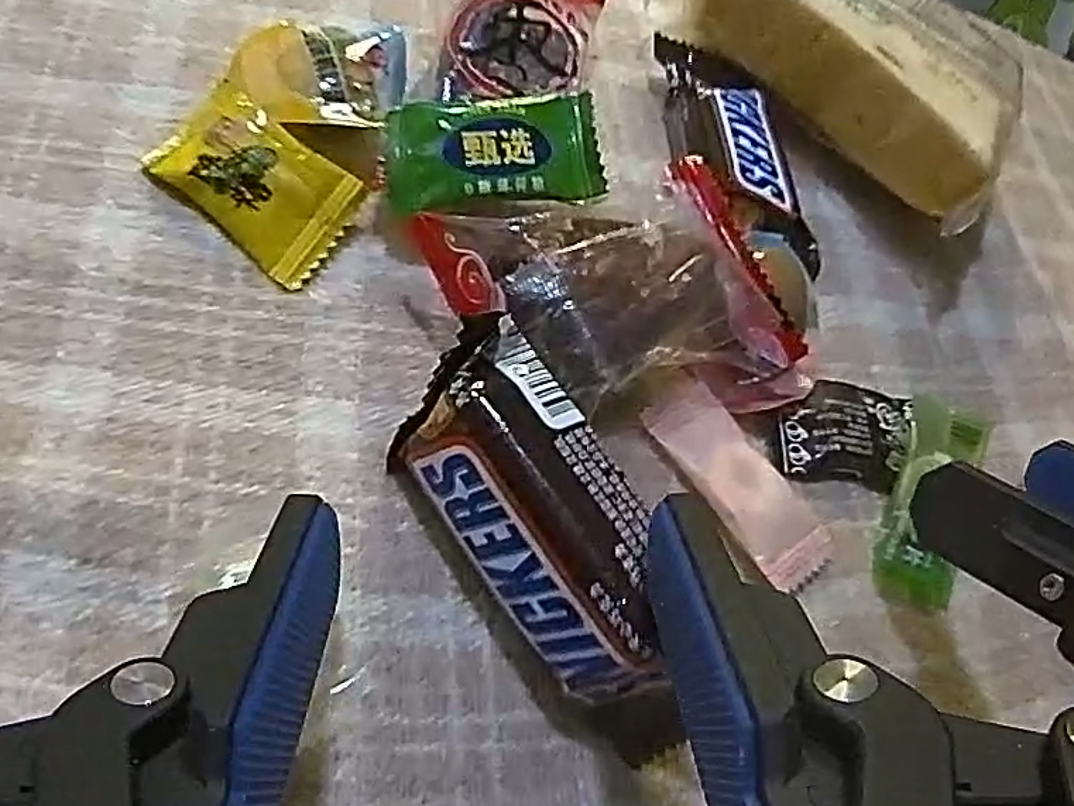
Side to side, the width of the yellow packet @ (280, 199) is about 0.025 m.
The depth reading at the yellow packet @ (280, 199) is 0.177 m.
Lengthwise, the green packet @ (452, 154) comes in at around 0.046 m.
